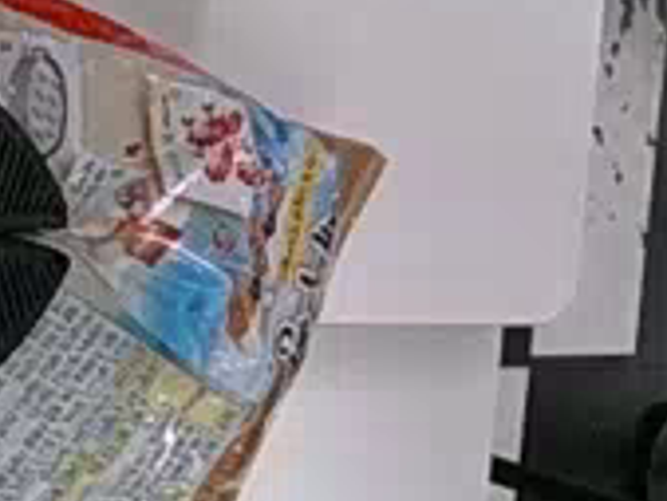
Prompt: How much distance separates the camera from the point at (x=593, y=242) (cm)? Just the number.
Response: 188.8

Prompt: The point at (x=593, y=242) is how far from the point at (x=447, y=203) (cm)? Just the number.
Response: 149.3

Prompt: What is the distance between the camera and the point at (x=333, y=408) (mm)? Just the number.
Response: 504

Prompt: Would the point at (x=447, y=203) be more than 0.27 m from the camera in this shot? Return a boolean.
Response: true

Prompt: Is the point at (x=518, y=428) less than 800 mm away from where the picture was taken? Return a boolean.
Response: false

